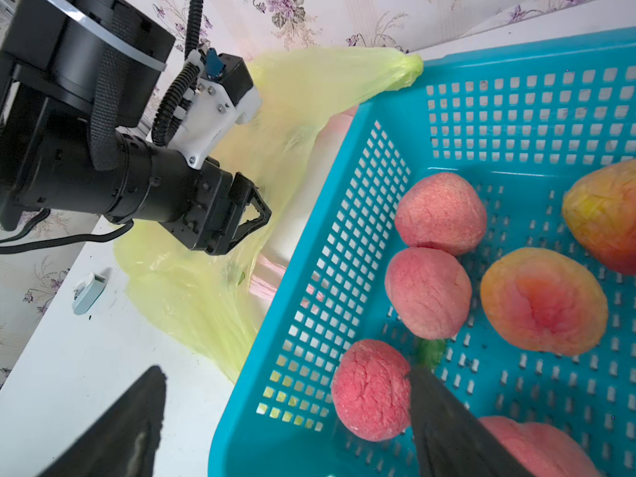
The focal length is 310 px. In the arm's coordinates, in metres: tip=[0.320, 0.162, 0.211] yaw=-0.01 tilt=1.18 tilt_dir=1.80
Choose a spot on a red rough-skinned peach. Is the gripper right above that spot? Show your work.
Red rough-skinned peach: at (372, 390)
Spot straight below the gripper: (406, 428)
Gap right in the picture ≈ -0.014 m
Gap up in the picture ≈ 0.020 m
Picture right, in the arm's axes = (cos(yaw), sin(yaw)) = (cos(-0.01), sin(-0.01)) = (1.000, -0.010)
Picture up, in the arm's axes = (-sin(yaw), cos(yaw)) = (0.010, 1.000)
Move = gap right * picture right + gap up * picture up = -0.014 * (1.000, -0.010) + 0.020 * (0.010, 1.000) = (-0.014, 0.020) m
Goal = tip + move = (0.320, 0.162) + (-0.014, 0.020) = (0.306, 0.182) m
Distance to move = sqrt((-0.014)^2 + 0.020^2) = 0.024 m
Lined up (within 0.02 m)? 0.024 >= 0.02, so no
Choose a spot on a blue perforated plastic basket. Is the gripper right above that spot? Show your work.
Blue perforated plastic basket: at (551, 102)
Spot straight below the gripper: (406, 428)
Gap right in the picture ≈ 0.164 m
Gap up in the picture ≈ 0.195 m
Picture right, in the arm's axes = (cos(yaw), sin(yaw)) = (cos(-0.01), sin(-0.01)) = (1.000, -0.010)
Picture up, in the arm's axes = (-sin(yaw), cos(yaw)) = (0.010, 1.000)
Move = gap right * picture right + gap up * picture up = 0.164 * (1.000, -0.010) + 0.195 * (0.010, 1.000) = (0.166, 0.193) m
Goal = tip + move = (0.320, 0.162) + (0.166, 0.193) = (0.486, 0.355) m
Distance to move = sqrt(0.166^2 + 0.193^2) = 0.255 m
Lined up (within 0.02 m)? 0.255 >= 0.02, so no
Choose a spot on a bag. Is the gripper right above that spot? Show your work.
Bag: at (410, 66)
Spot straight below the gripper: (406, 428)
Gap right in the picture ≈ 0.076 m
Gap up in the picture ≈ 0.224 m
Picture right, in the arm's axes = (cos(yaw), sin(yaw)) = (cos(-0.01), sin(-0.01)) = (1.000, -0.010)
Picture up, in the arm's axes = (-sin(yaw), cos(yaw)) = (0.010, 1.000)
Move = gap right * picture right + gap up * picture up = 0.076 * (1.000, -0.010) + 0.224 * (0.010, 1.000) = (0.078, 0.223) m
Goal = tip + move = (0.320, 0.162) + (0.078, 0.223) = (0.398, 0.385) m
Distance to move = sqrt(0.078^2 + 0.223^2) = 0.236 m
Lined up (within 0.02 m)? 0.236 >= 0.02, so no
